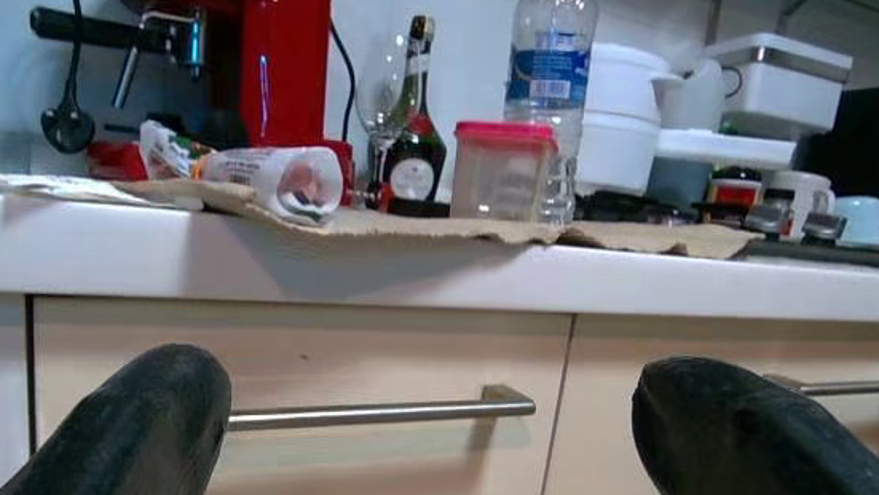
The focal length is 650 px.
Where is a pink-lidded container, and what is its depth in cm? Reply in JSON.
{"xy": [501, 171], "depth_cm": 43.0}
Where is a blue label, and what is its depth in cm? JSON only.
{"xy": [551, 79], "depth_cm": 49.3}
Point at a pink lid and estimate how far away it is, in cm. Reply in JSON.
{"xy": [469, 130], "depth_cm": 42.8}
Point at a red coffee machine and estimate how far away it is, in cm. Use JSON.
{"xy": [249, 15], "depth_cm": 62.5}
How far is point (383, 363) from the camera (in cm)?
34.3
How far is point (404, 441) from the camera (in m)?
0.361
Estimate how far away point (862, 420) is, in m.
0.529
